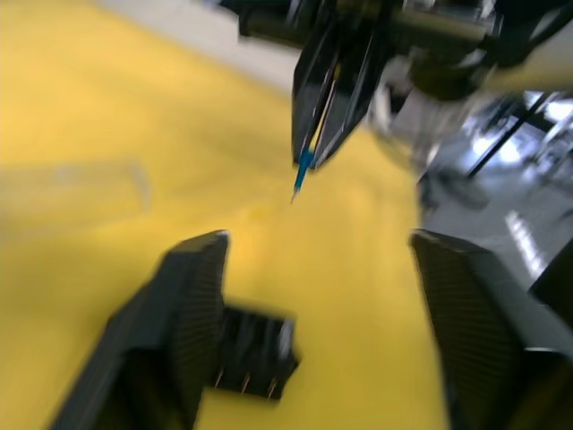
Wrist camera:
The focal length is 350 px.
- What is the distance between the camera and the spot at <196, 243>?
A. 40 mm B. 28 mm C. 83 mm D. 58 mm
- C
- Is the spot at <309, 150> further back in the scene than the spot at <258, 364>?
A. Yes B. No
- B
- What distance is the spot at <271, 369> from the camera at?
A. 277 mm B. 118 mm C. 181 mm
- C
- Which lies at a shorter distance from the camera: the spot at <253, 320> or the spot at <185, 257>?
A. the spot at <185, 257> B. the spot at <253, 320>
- A
